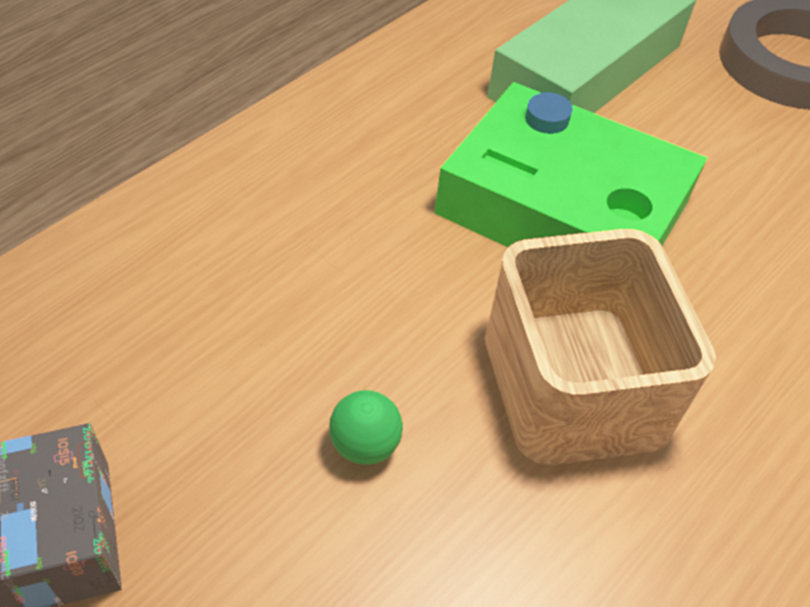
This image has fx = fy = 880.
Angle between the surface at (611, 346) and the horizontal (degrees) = 0
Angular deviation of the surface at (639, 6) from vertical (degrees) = 90
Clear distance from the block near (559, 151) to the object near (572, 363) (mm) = 12
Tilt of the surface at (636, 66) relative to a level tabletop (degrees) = 90
